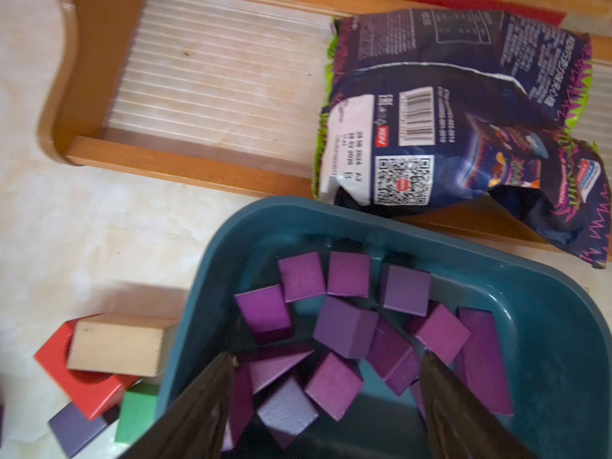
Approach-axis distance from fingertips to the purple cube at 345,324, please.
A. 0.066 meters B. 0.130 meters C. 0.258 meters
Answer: A. 0.066 meters
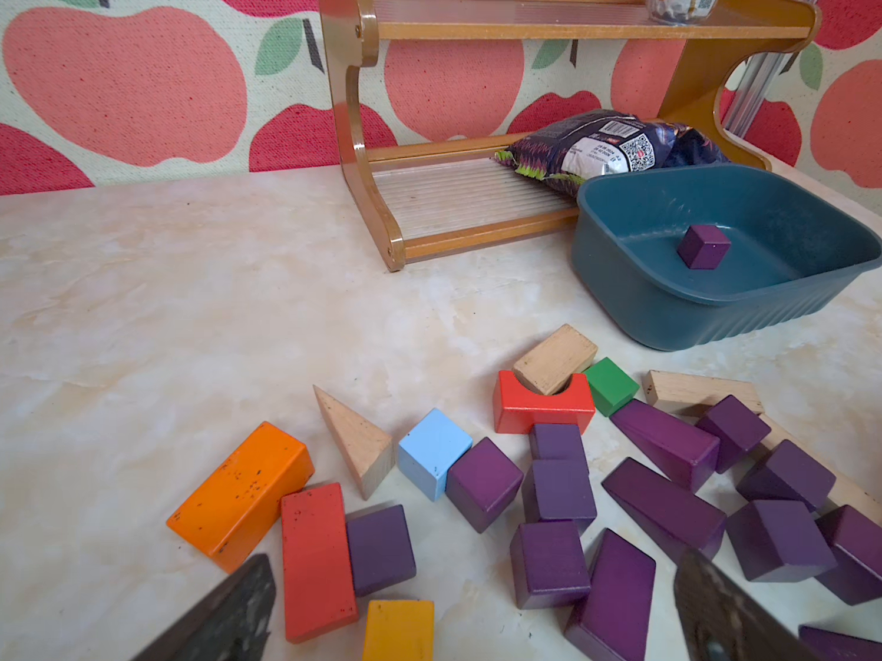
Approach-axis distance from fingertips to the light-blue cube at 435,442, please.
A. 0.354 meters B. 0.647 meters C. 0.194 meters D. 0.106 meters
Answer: D. 0.106 meters
